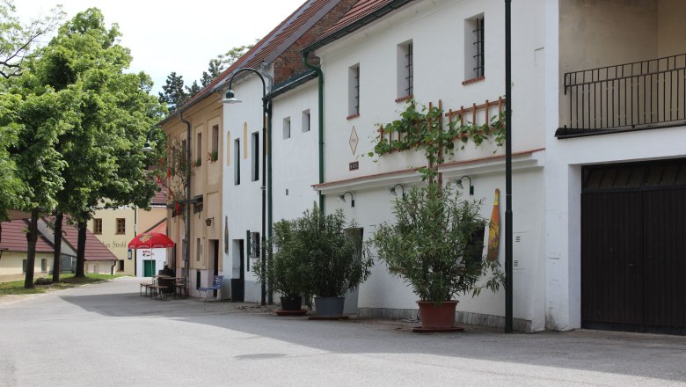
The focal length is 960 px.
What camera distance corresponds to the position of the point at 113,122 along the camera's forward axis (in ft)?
139

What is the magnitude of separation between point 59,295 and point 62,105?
10352mm

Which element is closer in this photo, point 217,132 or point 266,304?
point 266,304

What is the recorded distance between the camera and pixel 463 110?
1939 cm

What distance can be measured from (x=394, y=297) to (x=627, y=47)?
790 cm

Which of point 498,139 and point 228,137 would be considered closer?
point 498,139

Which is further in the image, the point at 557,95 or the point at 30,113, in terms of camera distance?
the point at 30,113

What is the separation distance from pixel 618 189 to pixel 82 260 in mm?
45532

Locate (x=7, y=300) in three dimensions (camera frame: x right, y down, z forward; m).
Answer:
(-13.04, 4.15, 37.41)

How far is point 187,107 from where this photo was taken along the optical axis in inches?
1625

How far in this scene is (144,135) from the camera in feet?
163

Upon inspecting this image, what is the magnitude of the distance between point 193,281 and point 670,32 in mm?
26850

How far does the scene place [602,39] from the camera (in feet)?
56.2

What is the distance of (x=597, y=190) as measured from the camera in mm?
16109

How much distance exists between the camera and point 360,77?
24453 millimetres

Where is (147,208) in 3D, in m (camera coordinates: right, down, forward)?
(-10.57, 0.83, 52.00)

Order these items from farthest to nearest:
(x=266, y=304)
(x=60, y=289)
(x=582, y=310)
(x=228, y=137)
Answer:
(x=60, y=289), (x=228, y=137), (x=266, y=304), (x=582, y=310)

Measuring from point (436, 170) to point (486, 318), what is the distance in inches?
139

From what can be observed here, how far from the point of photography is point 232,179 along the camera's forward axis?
3562cm

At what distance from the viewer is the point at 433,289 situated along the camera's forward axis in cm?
1675

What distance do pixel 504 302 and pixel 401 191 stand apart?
16.6 ft

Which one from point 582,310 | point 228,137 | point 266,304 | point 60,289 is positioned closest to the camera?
point 582,310

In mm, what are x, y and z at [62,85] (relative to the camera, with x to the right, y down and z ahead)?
(-11903, -4578, 40906)
